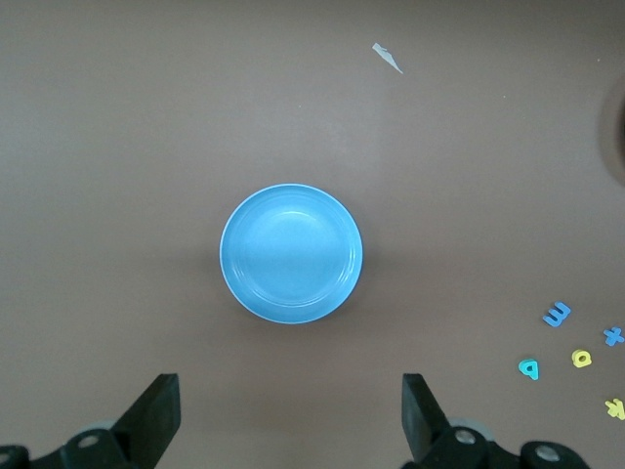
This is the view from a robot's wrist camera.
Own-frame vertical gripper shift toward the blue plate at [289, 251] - Up
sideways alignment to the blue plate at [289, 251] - Left: 3 cm
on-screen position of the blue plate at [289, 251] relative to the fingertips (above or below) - Above
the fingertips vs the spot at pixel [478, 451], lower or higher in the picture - Higher
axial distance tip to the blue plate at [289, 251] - 38 cm
